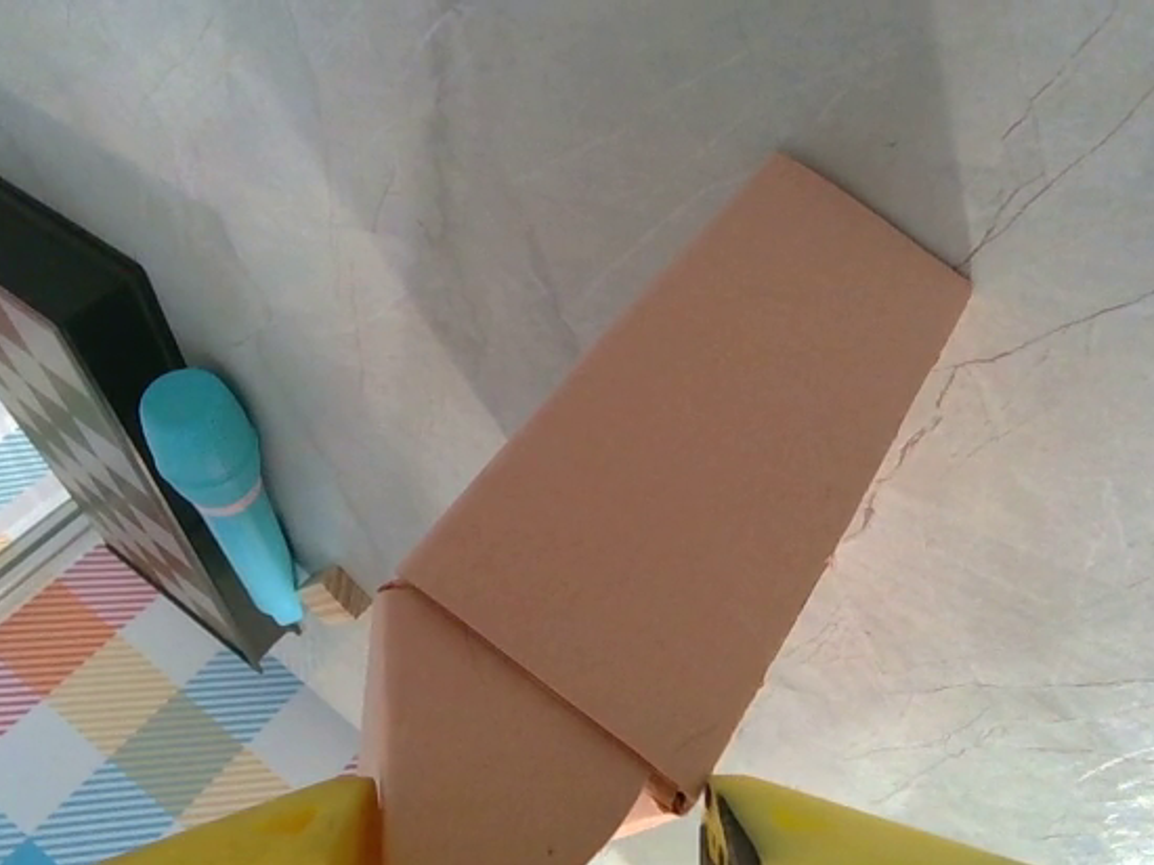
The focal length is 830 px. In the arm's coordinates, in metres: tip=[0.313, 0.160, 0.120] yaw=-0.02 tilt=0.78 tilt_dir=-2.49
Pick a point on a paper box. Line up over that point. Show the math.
Paper box: at (582, 630)
Spot straight below the gripper: (540, 817)
Gap right in the picture ≈ -0.006 m, after correcting for the viewing angle (in raw pixels, the point is right of the landing spot)
Gap up in the picture ≈ 0.013 m
Picture right, in the arm's axes = (cos(yaw), sin(yaw)) = (cos(-0.02), sin(-0.02)) = (1.000, -0.020)
Picture up, in the arm's axes = (-sin(yaw), cos(yaw)) = (0.020, 1.000)
Move = gap right × picture right + gap up × picture up = -0.006 × (1.000, -0.020) + 0.013 × (0.020, 1.000) = (-0.006, 0.013) m
New position = tip + move = (0.313, 0.160) + (-0.006, 0.013) = (0.307, 0.173) m
Distance to move = √((-0.006)² + 0.013²) = 0.014 m
Lined up before moving (within 0.02 m)? 0.014 < 0.02, so yes
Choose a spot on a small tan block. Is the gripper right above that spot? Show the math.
Small tan block: at (330, 597)
Spot straight below the gripper: (540, 817)
Gap right in the picture ≈ -0.221 m
Gap up in the picture ≈ -0.294 m, after correcting for the viewing angle (in raw pixels, the point is above the landing spot)
Picture right, in the arm's axes = (cos(yaw), sin(yaw)) = (cos(-0.02), sin(-0.02)) = (1.000, -0.020)
Picture up, in the arm's axes = (-sin(yaw), cos(yaw)) = (0.020, 1.000)
Move = gap right × picture right + gap up × picture up = -0.221 × (1.000, -0.020) + (-0.294) × (0.020, 1.000) = (-0.227, -0.290) m
New position = tip + move = (0.313, 0.160) + (-0.227, -0.290) = (0.086, -0.130) m
Distance to move = √((-0.227)² + (-0.290)²) = 0.368 m
Lined up (within 0.02 m)? 0.368 ≥ 0.02, so no
